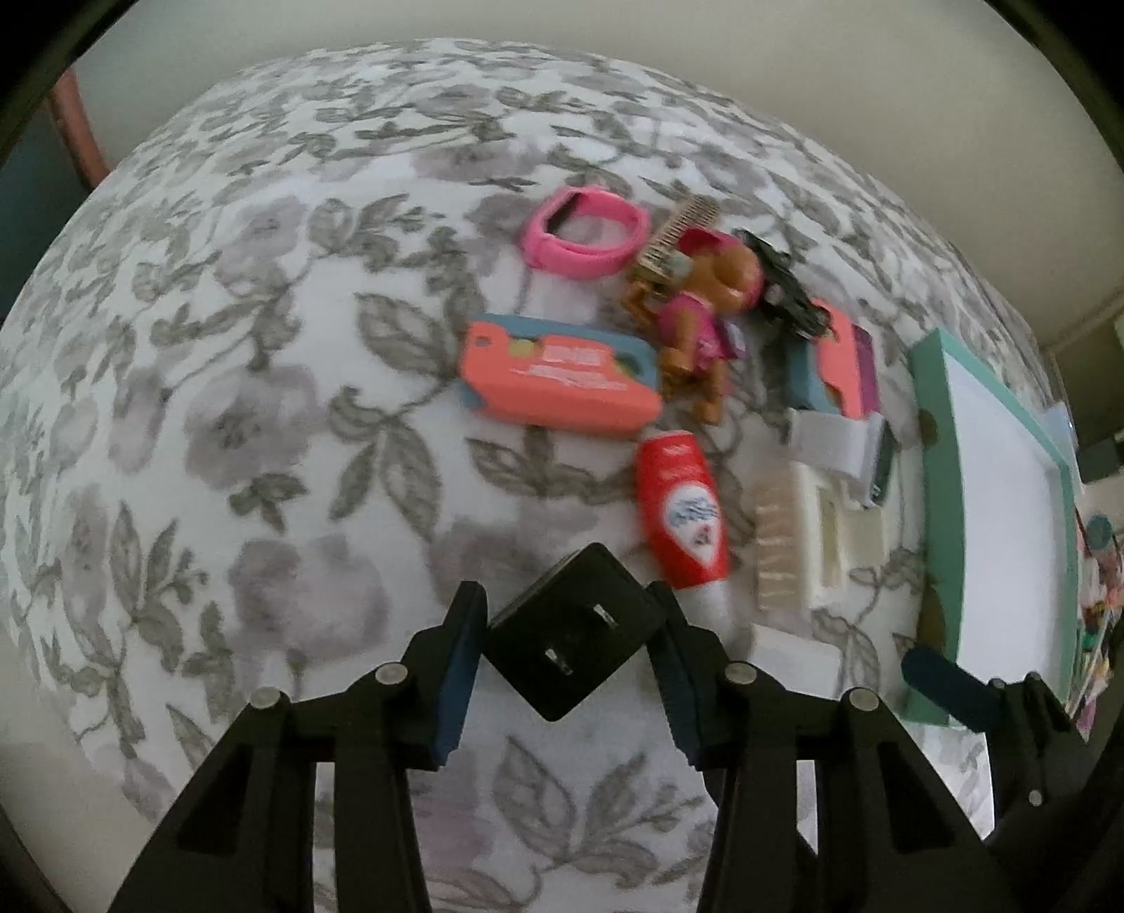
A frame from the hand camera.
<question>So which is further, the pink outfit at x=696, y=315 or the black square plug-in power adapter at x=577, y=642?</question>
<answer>pink outfit</answer>
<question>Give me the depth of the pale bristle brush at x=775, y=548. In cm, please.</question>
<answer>14.2</answer>
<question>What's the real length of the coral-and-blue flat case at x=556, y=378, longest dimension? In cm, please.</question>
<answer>7.0</answer>
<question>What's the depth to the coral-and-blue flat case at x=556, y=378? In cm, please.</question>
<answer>14.2</answer>
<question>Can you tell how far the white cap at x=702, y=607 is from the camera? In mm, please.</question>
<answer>138</answer>
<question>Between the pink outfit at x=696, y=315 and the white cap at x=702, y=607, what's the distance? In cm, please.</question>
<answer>10.5</answer>
